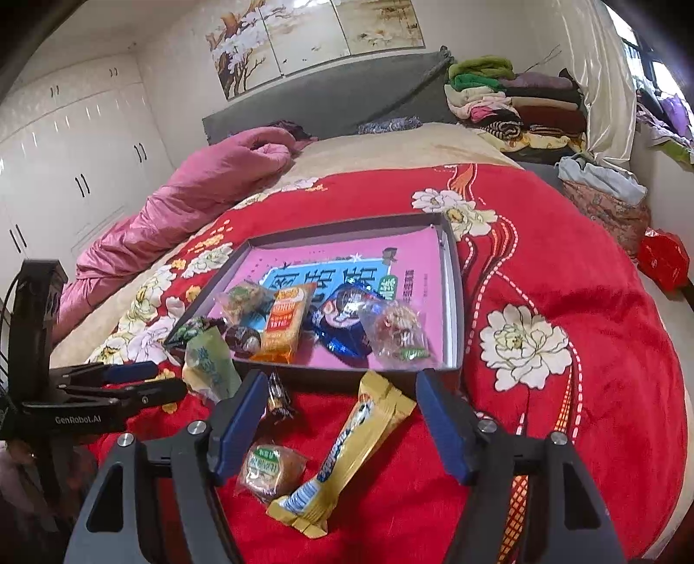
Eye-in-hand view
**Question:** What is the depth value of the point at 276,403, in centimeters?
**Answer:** 17.5 cm.

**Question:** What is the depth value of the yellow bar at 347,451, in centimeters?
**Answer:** 13.2 cm.

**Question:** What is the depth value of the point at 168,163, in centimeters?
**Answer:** 213.7 cm.

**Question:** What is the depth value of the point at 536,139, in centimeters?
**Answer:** 98.5 cm.

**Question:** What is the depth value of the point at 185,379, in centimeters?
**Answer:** 20.6 cm.

